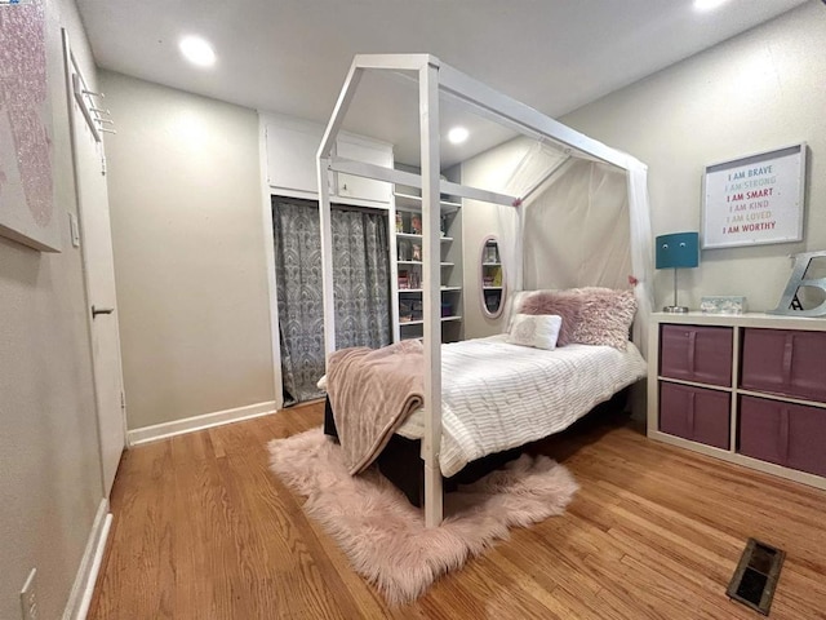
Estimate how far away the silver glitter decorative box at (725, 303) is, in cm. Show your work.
Endpoints: (699, 304), (745, 304)
Actual size: about 29.2 cm
Apparent size = 745 - 699 = 46 px
Focal length: about 330 px
Distance = focal length * actual size / apparent size = 330 * 29.2 / 46 = 209.5 cm
